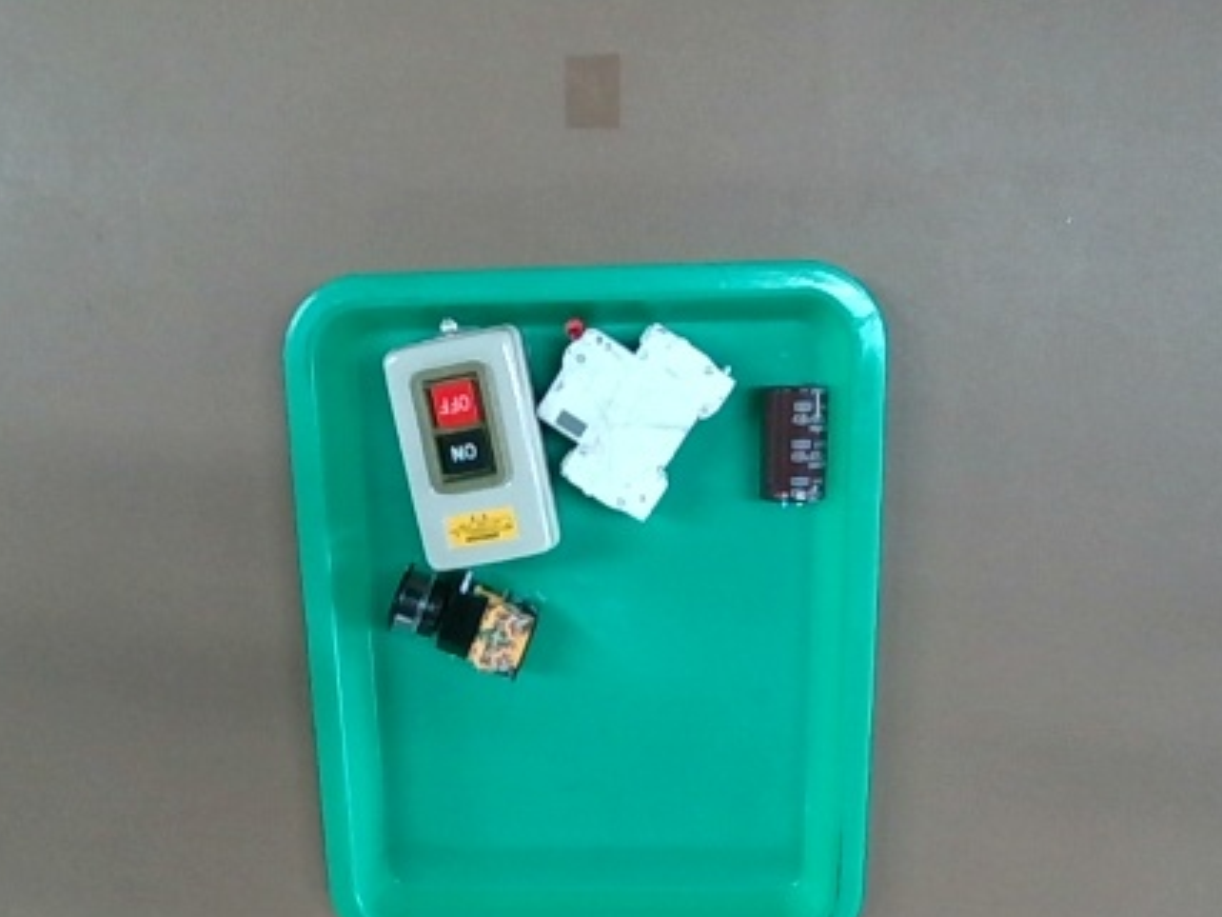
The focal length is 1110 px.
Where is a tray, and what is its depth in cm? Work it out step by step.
Location: (646, 795)
Endpoints: (306, 611), (875, 611)
Span in pixels = 875 − 306 = 569 px
Physical span ≈ 26.2 cm
Distance = focal length × physical span / span in pixels = 1110 × 26.2 / 569 = 51.1 cm
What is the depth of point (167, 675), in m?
0.559
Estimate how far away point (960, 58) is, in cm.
46.2
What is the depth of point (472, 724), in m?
0.555
